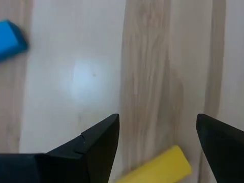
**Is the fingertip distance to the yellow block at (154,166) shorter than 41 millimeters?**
no

